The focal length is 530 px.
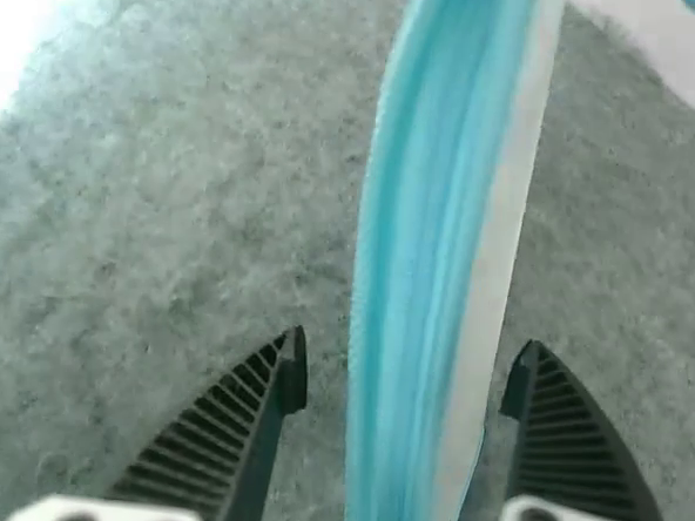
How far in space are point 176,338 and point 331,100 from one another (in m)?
0.163

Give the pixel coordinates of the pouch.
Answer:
(444, 261)

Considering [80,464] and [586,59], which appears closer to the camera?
[80,464]

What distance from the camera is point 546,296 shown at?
28.7cm

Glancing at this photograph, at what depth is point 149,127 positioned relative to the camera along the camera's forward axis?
286mm

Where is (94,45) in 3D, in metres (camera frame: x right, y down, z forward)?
(-0.142, -0.121, 0.299)

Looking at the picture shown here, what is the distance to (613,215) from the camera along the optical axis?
316mm

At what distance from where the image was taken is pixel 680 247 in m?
0.316

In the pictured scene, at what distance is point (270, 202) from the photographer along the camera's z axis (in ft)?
0.921

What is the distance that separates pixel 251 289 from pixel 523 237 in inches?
6.03

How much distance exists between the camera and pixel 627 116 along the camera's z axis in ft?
1.145

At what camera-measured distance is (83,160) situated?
0.272 metres

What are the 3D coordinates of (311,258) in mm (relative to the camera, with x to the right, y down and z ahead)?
(-18, -1, 273)

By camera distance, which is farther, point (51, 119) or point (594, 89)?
point (594, 89)

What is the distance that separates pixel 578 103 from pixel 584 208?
7.8cm

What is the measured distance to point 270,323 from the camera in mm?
256

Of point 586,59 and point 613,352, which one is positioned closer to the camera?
point 613,352

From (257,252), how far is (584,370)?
179 mm
